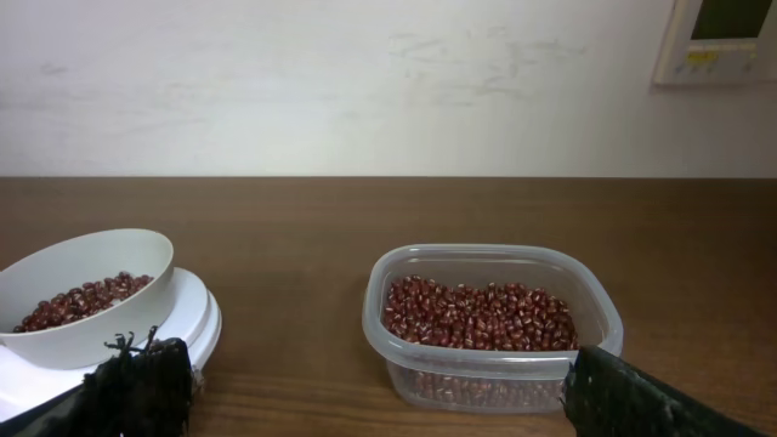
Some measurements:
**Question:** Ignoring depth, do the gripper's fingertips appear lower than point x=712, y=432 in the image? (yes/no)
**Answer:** No.

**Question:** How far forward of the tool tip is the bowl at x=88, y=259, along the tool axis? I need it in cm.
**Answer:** About 20.7 cm.

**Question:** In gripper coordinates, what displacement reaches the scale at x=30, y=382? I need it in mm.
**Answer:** 233 mm to the left, 134 mm down, 115 mm forward.

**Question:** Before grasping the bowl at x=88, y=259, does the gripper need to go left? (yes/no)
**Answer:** Yes.

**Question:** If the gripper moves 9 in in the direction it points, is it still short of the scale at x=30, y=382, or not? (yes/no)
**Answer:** No.

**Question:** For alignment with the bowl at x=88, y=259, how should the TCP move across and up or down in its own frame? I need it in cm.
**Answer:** 24.8 cm to the left, 9.4 cm down.

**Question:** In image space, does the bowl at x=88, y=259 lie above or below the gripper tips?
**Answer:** Above.

